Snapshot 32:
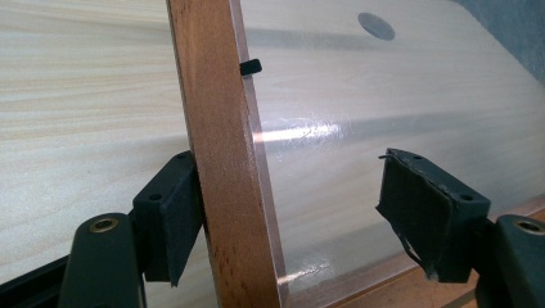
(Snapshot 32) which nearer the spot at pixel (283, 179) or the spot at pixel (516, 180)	The spot at pixel (283, 179).
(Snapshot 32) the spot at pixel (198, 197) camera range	8 cm.
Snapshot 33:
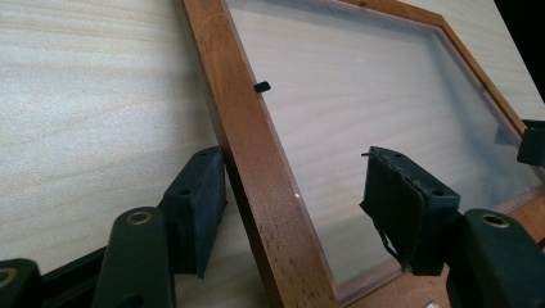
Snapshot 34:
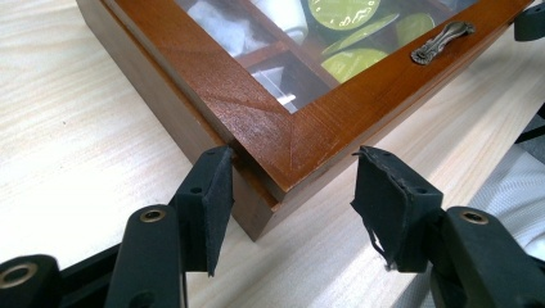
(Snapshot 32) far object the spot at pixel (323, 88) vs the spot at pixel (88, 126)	The spot at pixel (323, 88).
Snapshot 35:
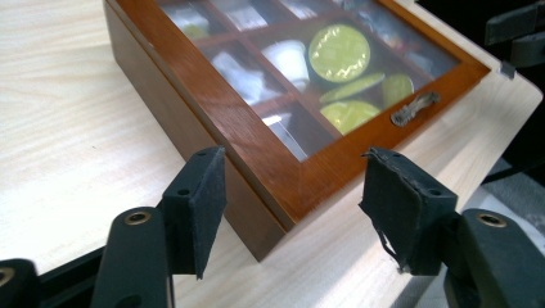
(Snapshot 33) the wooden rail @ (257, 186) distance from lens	8 cm.
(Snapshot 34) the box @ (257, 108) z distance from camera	9 cm.
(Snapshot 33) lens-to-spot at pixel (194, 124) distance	12 cm.
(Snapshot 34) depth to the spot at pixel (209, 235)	7 cm.
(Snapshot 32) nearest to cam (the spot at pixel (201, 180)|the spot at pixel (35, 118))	The spot at pixel (201, 180).
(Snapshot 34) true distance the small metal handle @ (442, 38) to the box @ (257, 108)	11 cm.
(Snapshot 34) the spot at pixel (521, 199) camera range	26 cm.
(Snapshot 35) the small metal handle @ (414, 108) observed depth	18 cm.
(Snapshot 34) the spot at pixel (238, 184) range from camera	10 cm.
